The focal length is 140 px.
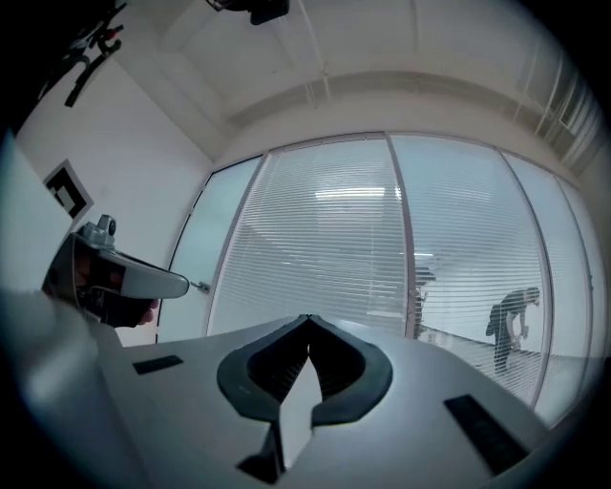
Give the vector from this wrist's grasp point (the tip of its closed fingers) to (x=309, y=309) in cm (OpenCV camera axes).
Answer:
(2.2, 24.7, 49.8)

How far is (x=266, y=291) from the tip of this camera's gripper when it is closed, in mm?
661

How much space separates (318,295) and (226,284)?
57.9cm

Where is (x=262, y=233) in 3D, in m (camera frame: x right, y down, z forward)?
(-0.271, -0.054, 0.860)

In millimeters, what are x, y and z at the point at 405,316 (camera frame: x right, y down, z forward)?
(386, 291, 463)

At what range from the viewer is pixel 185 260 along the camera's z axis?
1112 mm

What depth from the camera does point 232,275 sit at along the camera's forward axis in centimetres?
81.9

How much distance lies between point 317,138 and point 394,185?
0.80m

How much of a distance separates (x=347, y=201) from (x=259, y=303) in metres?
0.71

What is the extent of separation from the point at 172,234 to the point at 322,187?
1.65 metres

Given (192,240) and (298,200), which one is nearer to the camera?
(298,200)

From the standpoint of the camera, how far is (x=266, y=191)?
3.293ft

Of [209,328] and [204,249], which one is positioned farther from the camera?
[204,249]

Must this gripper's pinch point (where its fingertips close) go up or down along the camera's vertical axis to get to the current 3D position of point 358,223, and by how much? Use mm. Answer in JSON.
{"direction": "up", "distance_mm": 148}

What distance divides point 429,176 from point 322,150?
0.76 m

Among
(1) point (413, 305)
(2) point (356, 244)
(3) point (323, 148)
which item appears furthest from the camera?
(3) point (323, 148)

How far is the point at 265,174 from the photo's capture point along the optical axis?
110.2 centimetres

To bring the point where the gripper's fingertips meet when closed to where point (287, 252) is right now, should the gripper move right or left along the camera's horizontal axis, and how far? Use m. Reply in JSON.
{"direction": "left", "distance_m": 0.091}

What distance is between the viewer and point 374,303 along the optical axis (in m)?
0.53

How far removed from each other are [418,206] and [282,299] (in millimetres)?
812

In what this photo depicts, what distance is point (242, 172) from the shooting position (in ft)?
4.30

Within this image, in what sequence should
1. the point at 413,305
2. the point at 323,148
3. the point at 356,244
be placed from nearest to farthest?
the point at 413,305 < the point at 356,244 < the point at 323,148

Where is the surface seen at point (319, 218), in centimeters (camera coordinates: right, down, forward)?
(6.9, -13.0, 76.6)

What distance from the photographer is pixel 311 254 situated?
2.305 feet

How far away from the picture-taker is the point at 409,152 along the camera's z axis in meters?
0.73

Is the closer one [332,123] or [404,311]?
[404,311]

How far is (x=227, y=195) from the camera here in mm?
1228
